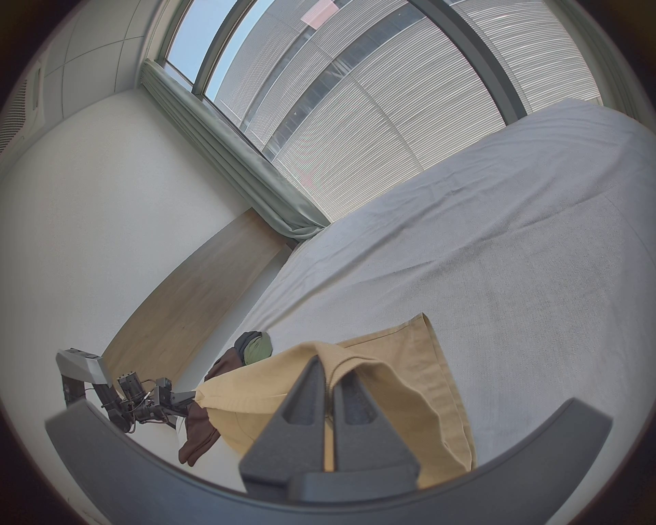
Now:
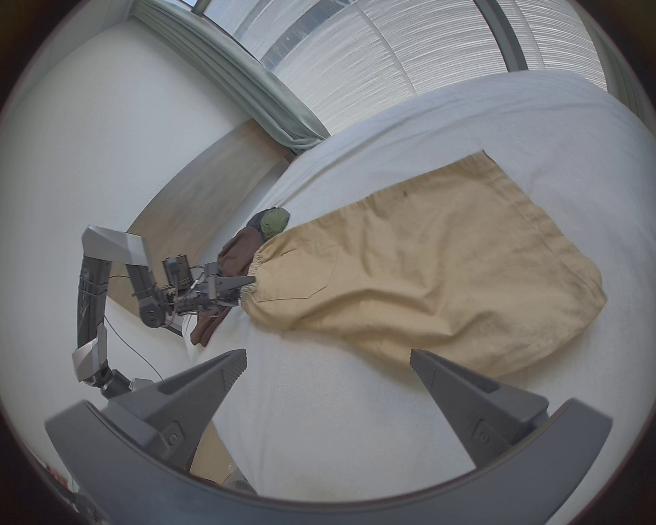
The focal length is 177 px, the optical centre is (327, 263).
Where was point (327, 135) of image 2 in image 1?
[327, 224]
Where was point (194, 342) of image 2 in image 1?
[181, 461]
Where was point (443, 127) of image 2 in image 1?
[447, 259]
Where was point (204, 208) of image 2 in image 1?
[201, 306]
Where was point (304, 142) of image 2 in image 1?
[303, 231]
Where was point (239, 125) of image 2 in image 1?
[240, 215]
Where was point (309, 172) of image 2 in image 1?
[300, 283]
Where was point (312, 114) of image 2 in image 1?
[309, 203]
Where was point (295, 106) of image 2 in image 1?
[291, 196]
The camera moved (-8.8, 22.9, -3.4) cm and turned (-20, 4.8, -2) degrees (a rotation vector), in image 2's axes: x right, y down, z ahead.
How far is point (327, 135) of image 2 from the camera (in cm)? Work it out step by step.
Same point in image 1: (327, 224)
Lens distortion: too large to triangulate
Estimated depth ≈ 114.0 cm
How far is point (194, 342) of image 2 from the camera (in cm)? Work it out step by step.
Same point in image 1: (181, 461)
Lens distortion: too large to triangulate
Estimated depth ≈ 40.9 cm
